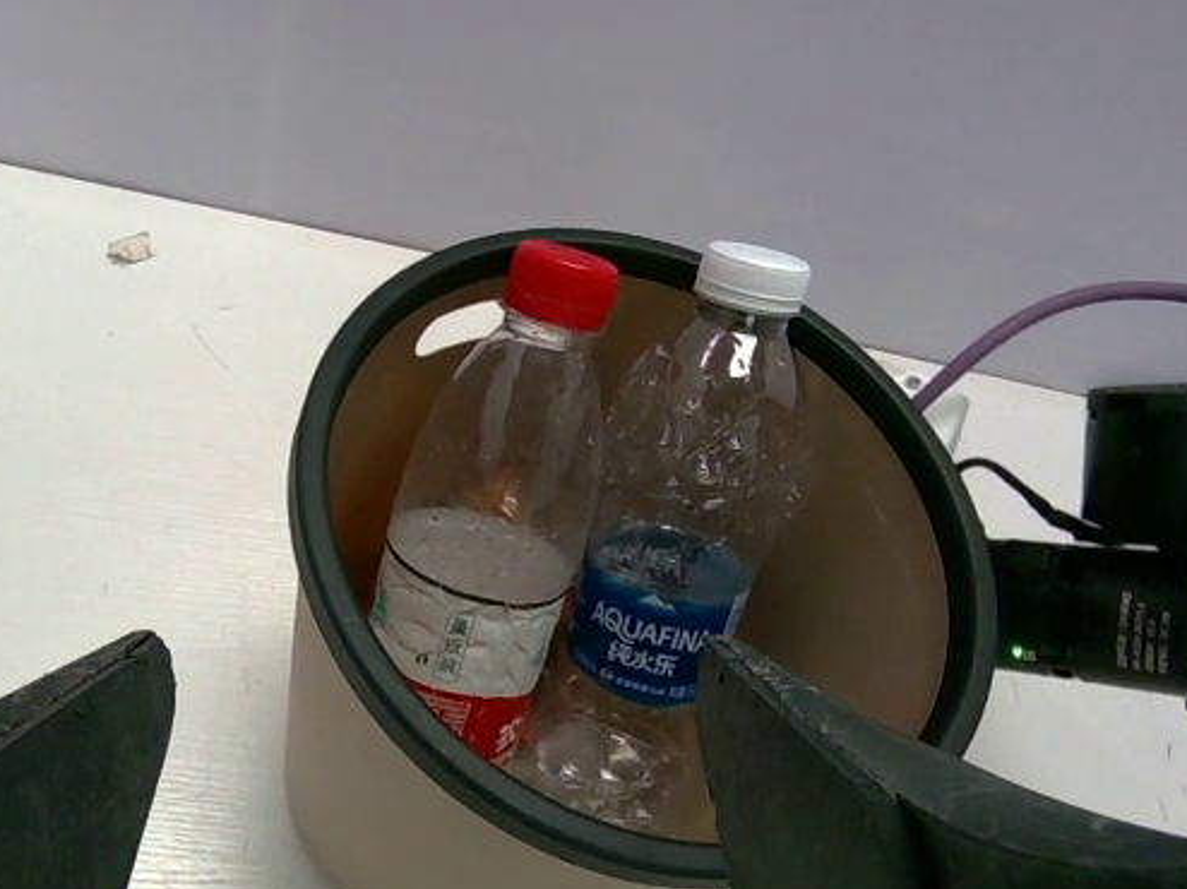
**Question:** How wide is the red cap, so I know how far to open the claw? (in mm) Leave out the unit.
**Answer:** 30

